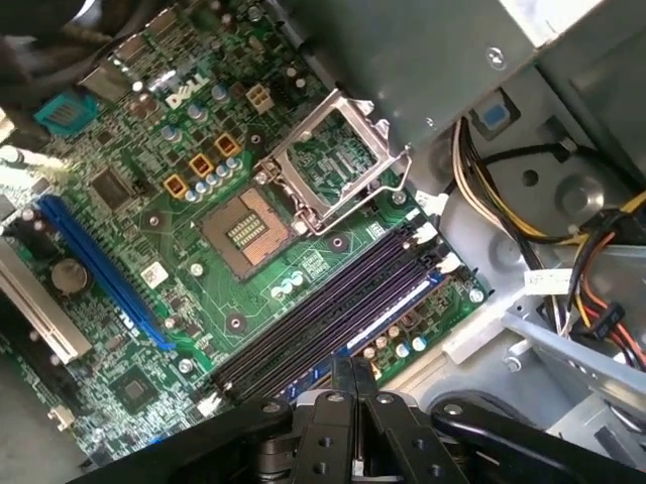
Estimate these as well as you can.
Query: what is distance of the point at <358, 279> to the camera
Round it.
Result: Approx. 22 centimeters
Query: Based on this photo, what's the distance between the point at <158, 207> and the point at <358, 279>? Round it.
Result: Approx. 12 centimeters
Query: Q: distance between the point at <30, 334> and the motherboard at <132, 192>? Round it.
Result: Approx. 10 centimeters
Query: Please compute the straight-line distance between the point at <279, 442> and the point at <548, 29>. Round it.
Result: Approx. 11 centimeters
